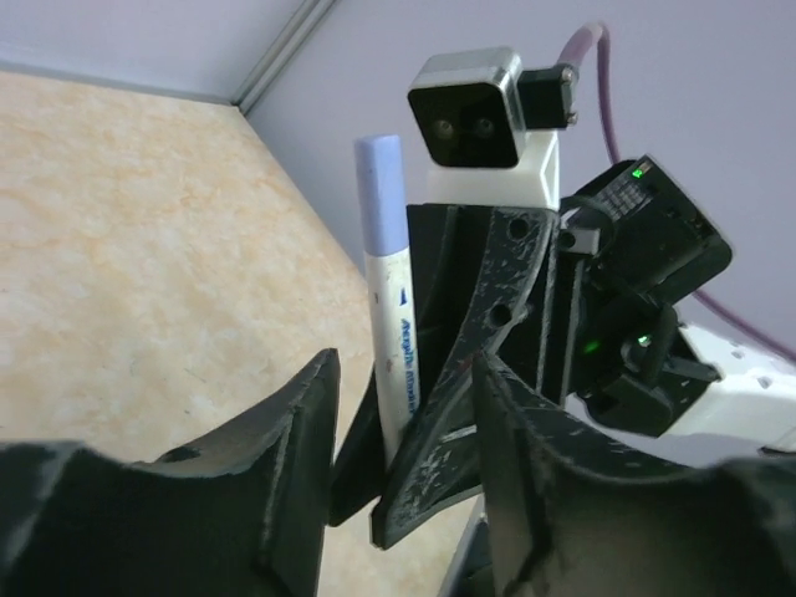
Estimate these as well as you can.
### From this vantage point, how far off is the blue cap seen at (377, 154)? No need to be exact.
About 12 cm from the camera.

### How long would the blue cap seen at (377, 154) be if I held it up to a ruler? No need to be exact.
Roughly 3 cm.

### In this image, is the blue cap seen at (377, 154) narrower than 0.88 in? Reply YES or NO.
YES

